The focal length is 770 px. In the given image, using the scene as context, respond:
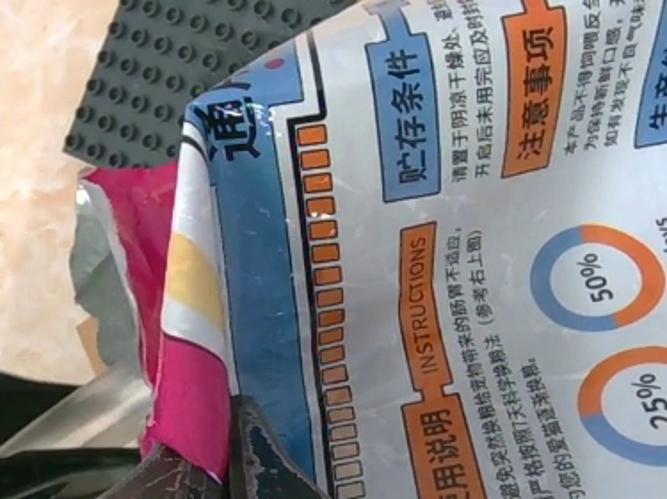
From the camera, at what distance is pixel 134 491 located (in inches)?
3.60

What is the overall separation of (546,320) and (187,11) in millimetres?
276

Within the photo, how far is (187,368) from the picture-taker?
0.111 meters

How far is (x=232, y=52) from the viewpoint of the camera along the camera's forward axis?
38.8cm

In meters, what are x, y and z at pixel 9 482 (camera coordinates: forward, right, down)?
(0.243, -0.109, 0.078)

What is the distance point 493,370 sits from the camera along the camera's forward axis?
197mm

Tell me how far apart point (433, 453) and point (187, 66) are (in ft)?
0.893

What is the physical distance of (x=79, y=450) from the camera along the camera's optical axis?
0.274 meters

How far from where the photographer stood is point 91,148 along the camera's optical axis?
0.412m

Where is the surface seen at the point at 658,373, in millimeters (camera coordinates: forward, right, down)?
(196, 79, 31)

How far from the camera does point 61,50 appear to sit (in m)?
0.438

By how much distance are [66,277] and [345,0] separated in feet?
0.684

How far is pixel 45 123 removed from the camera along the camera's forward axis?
436 millimetres

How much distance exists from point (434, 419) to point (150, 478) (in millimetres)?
106

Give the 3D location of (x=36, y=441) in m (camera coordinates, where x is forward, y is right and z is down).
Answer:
(0.284, -0.116, 0.075)

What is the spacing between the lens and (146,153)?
0.399 meters
